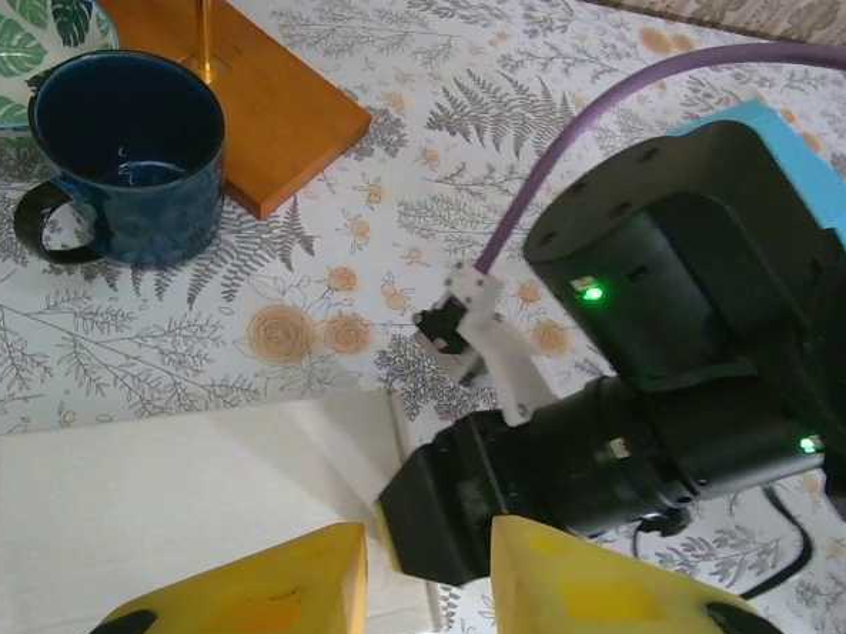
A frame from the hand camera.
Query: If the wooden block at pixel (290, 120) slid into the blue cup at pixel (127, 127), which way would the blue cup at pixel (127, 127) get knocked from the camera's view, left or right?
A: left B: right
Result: A
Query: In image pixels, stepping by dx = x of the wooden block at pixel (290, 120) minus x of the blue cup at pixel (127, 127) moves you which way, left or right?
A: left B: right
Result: B
